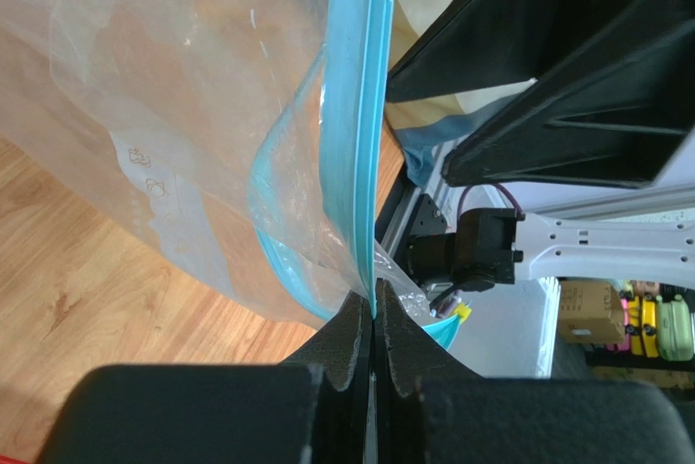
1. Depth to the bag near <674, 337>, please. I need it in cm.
~316.9 centimeters
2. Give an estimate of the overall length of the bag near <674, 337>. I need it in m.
~0.500 meters
